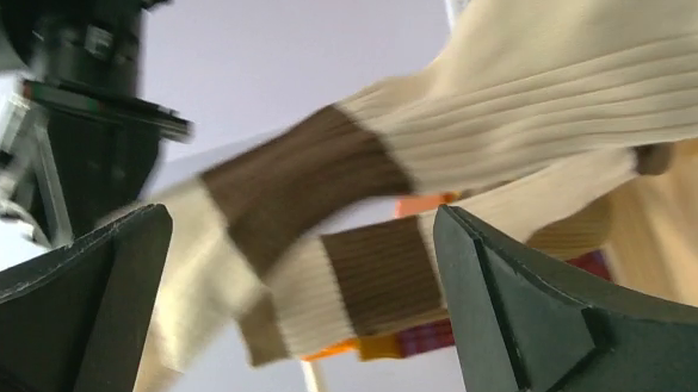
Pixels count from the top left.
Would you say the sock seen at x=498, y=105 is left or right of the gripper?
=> right
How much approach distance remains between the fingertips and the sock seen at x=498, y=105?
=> ~49 millimetres
